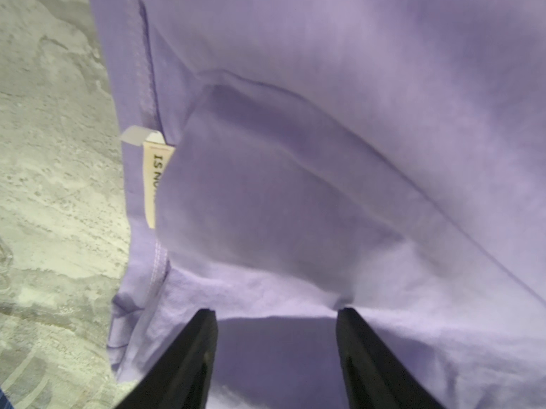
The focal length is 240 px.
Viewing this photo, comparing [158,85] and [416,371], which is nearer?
[158,85]

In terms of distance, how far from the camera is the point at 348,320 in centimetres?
9.1

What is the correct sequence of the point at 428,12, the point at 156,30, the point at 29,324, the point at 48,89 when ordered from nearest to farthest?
1. the point at 428,12
2. the point at 156,30
3. the point at 48,89
4. the point at 29,324

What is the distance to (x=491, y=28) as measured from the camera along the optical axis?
0.057 m

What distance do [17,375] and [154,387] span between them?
0.864 feet

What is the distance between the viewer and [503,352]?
0.097 metres

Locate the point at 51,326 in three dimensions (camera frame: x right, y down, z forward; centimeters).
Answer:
(-15.9, 8.2, 17.9)

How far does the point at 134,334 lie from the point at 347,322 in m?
0.121

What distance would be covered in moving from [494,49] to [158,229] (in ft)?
0.427

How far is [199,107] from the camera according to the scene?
0.087 m

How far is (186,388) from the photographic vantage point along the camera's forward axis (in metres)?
0.082

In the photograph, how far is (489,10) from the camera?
0.057 metres

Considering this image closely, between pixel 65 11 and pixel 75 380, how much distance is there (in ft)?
0.805

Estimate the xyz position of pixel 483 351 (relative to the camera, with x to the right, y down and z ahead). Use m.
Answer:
(0.087, 0.056, 0.100)

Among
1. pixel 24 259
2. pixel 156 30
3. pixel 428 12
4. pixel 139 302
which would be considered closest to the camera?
pixel 428 12

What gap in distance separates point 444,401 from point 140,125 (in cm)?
17.7

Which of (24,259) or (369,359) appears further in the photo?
(24,259)

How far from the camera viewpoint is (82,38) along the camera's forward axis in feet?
0.301

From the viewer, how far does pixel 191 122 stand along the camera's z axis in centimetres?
8.9

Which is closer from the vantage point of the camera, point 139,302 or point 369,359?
point 369,359

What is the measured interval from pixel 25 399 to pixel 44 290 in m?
0.161

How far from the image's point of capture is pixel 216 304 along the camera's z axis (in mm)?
121

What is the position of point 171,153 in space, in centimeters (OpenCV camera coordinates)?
(-4.1, -2.0, 9.7)
